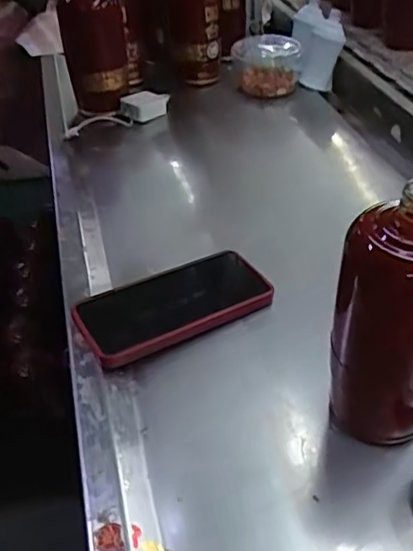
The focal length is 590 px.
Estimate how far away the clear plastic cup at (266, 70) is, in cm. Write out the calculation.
Endpoints: (230, 54), (301, 54)
Real span ≈ 12.3 cm
Apparent span = 301 − 230 = 71 px
Distance = focal length × real span / apparent span = 590 × 12.3 / 71 = 102.2 cm
